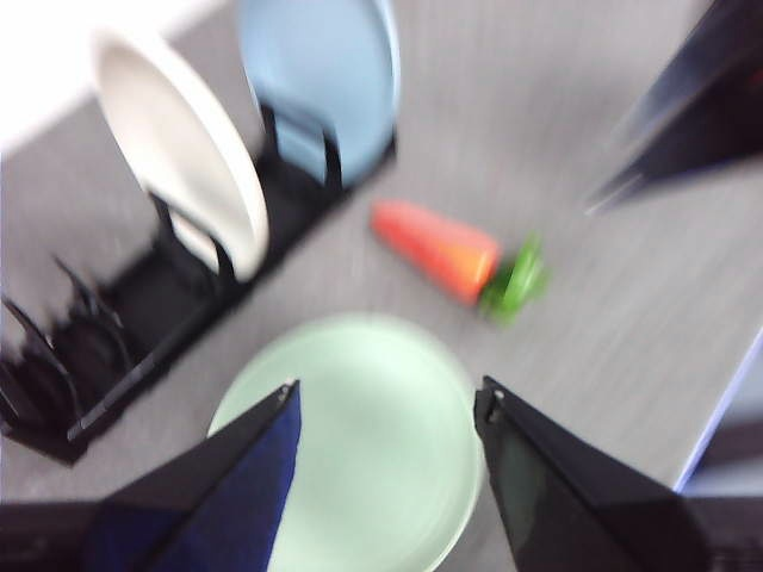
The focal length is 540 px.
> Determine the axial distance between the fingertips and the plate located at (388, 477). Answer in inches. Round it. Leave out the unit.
8
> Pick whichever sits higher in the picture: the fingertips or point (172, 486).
the fingertips
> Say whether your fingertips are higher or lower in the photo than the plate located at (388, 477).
higher
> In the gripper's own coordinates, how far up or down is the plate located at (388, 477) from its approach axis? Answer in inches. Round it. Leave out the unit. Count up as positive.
-8
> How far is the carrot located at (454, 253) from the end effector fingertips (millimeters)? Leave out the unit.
327
